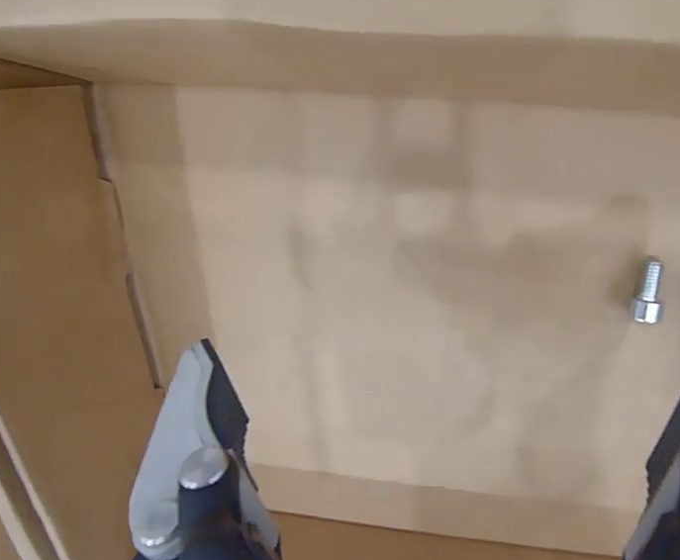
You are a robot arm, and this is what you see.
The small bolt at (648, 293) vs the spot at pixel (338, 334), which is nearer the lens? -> The small bolt at (648, 293) is nearer.
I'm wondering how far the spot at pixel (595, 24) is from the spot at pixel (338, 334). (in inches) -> Estimated: 5.5 inches.
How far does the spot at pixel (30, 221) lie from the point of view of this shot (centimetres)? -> Somewhere near 17.0 centimetres.
